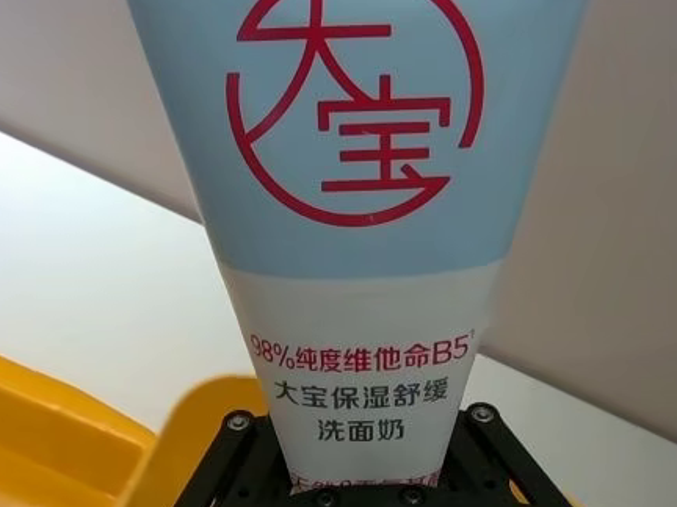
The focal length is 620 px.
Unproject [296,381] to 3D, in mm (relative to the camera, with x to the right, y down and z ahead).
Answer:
(-7, 22, 104)

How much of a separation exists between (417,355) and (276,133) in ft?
0.138

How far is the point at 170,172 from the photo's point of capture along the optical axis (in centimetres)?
43.9

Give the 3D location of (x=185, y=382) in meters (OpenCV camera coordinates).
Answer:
(-0.092, 0.078, 0.366)

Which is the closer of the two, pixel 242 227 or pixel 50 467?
pixel 242 227

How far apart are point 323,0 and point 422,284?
4.0cm

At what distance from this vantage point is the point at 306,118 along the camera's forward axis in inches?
3.00

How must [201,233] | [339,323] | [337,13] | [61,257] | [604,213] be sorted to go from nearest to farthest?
[337,13] < [339,323] < [604,213] < [61,257] < [201,233]

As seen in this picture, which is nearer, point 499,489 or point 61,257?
point 499,489

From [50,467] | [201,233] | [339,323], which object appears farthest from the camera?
[201,233]

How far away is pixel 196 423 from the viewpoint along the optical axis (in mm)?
248

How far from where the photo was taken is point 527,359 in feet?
1.439

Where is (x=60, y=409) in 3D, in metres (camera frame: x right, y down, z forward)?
(-0.120, 0.067, 0.262)

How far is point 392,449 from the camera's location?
0.366 ft

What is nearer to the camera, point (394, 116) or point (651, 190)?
point (394, 116)

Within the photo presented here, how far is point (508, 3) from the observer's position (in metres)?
0.074

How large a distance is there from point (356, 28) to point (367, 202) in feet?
0.071

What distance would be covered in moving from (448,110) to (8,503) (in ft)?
1.009

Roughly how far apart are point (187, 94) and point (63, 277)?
347 millimetres

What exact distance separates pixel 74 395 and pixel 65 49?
9.39 inches

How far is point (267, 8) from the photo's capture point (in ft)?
0.230

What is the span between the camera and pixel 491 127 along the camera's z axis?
3.14 inches

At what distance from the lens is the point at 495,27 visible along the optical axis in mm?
74
